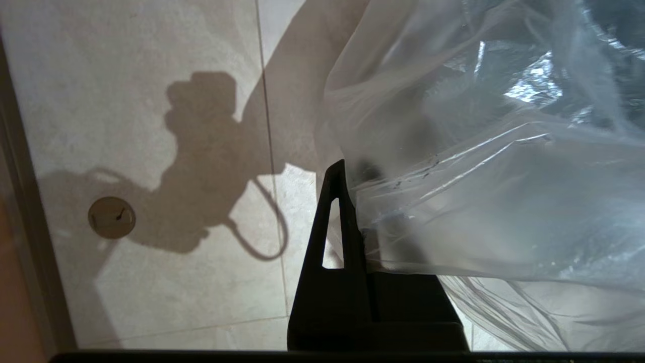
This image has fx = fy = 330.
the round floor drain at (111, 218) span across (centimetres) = 6.1
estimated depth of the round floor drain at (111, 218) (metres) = 0.445
